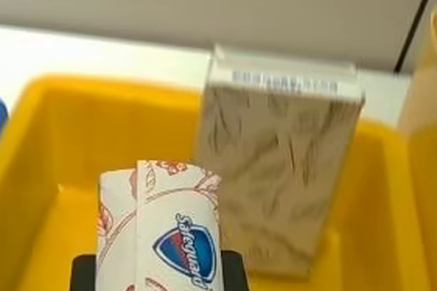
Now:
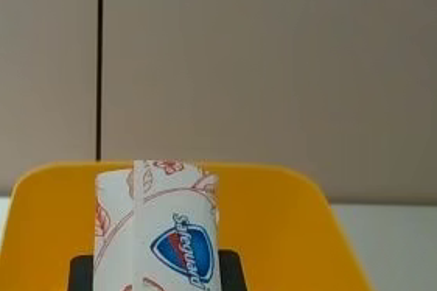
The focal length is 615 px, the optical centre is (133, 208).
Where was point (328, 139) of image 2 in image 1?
out of view
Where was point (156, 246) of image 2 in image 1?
moved
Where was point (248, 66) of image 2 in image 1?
out of view
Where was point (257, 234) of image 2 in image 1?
out of view
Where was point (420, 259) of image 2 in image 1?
out of view
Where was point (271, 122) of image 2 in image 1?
out of view
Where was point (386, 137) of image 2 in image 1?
out of view
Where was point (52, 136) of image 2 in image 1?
out of view
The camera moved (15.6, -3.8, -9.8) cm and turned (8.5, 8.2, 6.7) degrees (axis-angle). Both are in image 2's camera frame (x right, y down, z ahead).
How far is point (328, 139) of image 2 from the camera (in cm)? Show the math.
Match in image 1: out of view, so can't triangulate
Depth ~ 56.5 cm
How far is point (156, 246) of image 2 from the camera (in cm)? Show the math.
Match in image 1: it moved, so can't triangulate
Depth ~ 16.2 cm
